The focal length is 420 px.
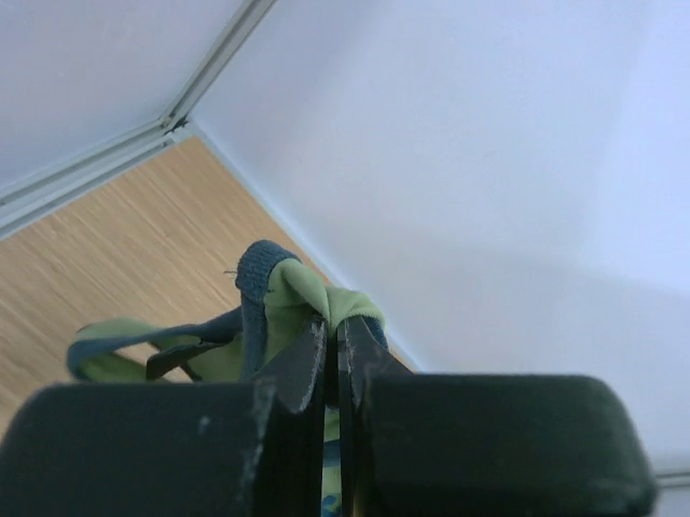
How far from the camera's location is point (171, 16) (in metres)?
0.484

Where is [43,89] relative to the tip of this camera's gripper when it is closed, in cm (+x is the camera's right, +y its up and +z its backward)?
(-29.8, 18.9, -26.8)

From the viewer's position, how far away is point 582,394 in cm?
3.4

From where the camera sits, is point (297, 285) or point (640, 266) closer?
point (297, 285)

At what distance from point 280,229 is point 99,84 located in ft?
1.271

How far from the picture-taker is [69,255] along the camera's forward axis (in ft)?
1.701

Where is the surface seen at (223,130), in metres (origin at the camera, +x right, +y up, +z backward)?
(-0.223, 0.238, -0.770)

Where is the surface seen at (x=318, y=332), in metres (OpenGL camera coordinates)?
(-0.007, -0.019, -0.113)

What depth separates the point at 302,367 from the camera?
89 millimetres

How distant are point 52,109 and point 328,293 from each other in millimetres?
482

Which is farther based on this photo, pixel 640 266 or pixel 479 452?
pixel 640 266

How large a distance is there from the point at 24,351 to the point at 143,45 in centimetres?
36.8

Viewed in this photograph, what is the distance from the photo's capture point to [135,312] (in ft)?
1.794

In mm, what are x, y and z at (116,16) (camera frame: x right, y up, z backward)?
(-223, 238, -407)

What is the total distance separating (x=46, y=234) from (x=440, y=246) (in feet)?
1.919

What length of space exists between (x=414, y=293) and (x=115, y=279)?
20.45 inches

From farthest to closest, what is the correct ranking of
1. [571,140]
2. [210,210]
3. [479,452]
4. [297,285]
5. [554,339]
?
[554,339]
[210,210]
[571,140]
[297,285]
[479,452]

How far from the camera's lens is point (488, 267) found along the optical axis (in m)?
0.744

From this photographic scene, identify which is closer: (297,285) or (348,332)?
(348,332)

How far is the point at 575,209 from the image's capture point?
0.639m

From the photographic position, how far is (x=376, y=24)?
590 millimetres

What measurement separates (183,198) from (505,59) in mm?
517

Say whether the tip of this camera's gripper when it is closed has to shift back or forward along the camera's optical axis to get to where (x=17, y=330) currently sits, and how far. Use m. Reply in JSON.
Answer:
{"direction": "forward", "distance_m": 0.299}

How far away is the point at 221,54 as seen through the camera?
2.206 feet

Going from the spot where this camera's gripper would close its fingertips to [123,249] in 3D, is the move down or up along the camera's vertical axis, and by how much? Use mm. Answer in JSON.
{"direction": "up", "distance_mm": 34}

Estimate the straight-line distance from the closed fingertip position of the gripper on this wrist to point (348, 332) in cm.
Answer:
3.6

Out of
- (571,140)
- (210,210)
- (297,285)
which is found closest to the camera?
(297,285)
